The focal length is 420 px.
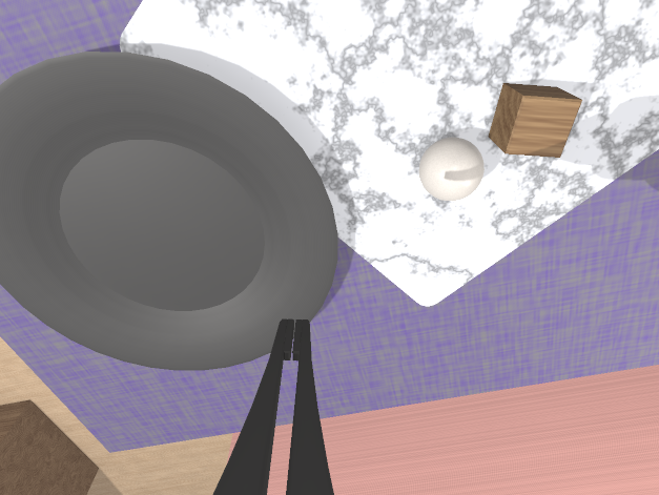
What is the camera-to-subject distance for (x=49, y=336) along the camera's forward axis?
13.50 inches

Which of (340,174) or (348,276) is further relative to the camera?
(348,276)

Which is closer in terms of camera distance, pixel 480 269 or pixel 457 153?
pixel 457 153

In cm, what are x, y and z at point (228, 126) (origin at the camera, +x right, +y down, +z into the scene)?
(-5.7, -6.8, 23.6)

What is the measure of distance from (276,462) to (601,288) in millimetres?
560

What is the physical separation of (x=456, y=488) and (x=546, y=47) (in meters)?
0.568

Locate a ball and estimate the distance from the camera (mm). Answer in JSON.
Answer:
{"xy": [451, 168], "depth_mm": 228}

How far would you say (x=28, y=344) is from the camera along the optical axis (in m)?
0.347

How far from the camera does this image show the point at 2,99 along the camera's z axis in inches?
8.76

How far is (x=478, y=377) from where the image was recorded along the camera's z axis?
0.373 meters

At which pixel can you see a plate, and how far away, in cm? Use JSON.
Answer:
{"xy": [155, 211], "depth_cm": 27.6}

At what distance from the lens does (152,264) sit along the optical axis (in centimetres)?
29.9

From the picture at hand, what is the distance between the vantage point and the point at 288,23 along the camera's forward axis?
0.721ft

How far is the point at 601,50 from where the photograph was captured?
0.747 feet

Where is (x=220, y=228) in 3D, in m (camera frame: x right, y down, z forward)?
(-0.073, -0.013, 0.283)

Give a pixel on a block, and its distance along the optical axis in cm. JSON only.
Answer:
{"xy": [533, 120], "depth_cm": 21.7}

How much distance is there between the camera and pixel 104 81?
221 mm

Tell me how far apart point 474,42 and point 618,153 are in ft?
0.389

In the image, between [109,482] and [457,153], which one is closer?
[457,153]

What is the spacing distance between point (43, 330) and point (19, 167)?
15.1 centimetres
